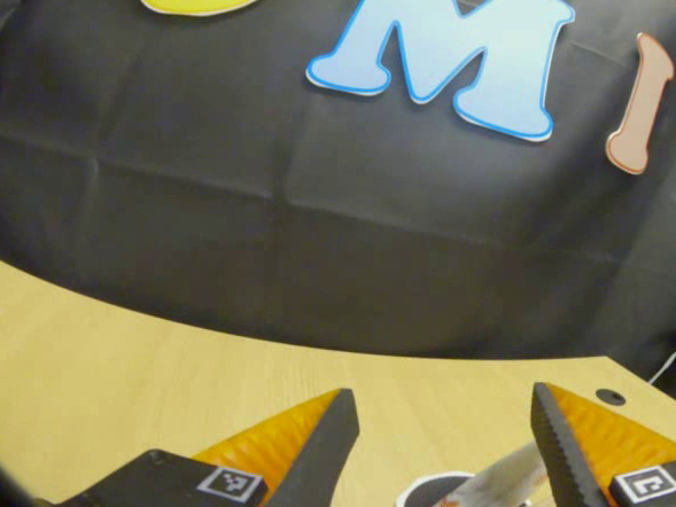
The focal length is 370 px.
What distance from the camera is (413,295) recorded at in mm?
596

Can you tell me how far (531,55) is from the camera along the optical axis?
1.589 feet

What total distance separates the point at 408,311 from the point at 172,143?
493mm

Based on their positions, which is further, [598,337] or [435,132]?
[598,337]

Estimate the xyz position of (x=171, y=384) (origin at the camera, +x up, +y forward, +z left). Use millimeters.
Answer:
(-162, 358, 196)

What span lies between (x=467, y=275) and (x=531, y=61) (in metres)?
0.450

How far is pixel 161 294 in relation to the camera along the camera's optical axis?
574mm

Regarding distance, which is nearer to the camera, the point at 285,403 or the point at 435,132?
the point at 285,403

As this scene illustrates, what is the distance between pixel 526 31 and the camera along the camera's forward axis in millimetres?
472

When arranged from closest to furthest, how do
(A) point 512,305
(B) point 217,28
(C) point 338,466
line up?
(C) point 338,466, (B) point 217,28, (A) point 512,305

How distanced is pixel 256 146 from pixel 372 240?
9.64 inches

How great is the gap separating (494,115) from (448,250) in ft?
0.876

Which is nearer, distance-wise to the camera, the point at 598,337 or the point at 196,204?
the point at 196,204

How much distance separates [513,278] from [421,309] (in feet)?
0.592

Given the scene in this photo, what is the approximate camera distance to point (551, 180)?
55.5 cm

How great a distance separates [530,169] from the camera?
1.797ft

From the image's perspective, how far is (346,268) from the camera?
22.85 inches

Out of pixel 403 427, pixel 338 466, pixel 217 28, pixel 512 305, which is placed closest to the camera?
pixel 338 466

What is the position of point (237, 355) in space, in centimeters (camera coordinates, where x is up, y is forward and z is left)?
(-15.0, 46.4, 14.1)

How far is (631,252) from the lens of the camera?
0.596 m

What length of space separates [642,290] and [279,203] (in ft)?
2.601

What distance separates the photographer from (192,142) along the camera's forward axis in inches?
20.62

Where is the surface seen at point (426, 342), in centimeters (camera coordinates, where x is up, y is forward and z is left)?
(-18.1, 62.2, -14.9)
